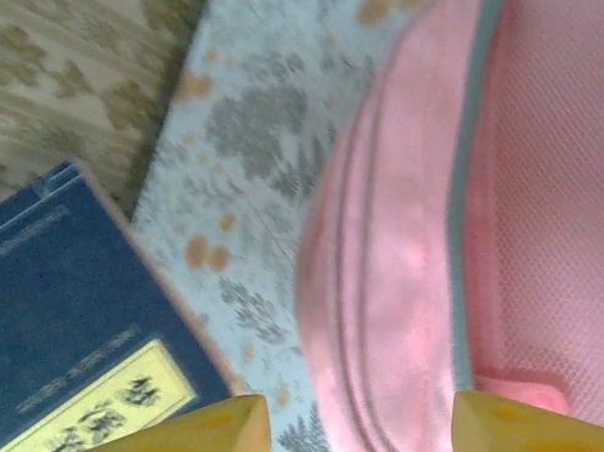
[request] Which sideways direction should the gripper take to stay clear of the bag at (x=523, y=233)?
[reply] left
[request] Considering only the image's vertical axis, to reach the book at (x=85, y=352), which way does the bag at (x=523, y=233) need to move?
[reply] down
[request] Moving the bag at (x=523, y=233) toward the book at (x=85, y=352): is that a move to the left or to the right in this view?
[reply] left
